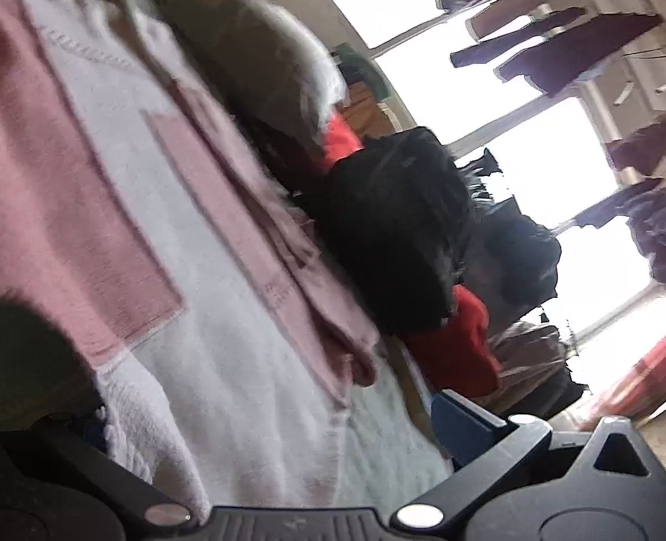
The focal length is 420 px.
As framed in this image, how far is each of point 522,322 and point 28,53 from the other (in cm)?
230.6

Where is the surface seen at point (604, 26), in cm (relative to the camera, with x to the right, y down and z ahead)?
(126.5, -111.9, 142.9)

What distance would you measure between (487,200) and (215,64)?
4.926 ft

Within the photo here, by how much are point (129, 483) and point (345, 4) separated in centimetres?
293.2

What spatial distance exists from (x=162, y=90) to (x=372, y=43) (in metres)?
2.501

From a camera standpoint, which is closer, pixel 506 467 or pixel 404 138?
pixel 506 467

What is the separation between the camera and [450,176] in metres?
0.854

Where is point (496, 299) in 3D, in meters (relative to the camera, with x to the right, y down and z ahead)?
(0.795, 0.132, 1.980)

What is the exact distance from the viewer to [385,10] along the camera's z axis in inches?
94.26

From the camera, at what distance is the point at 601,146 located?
2431 millimetres

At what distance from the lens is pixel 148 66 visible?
0.348m

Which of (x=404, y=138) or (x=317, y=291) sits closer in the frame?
(x=317, y=291)

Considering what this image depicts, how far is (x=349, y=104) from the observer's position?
1.888 m

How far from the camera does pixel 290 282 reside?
1.259 ft

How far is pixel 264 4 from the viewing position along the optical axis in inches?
32.14

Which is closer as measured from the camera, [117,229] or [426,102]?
[117,229]

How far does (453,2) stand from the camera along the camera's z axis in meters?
2.079

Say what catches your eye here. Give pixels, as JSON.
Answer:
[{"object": "bright window", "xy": [540, 151]}]
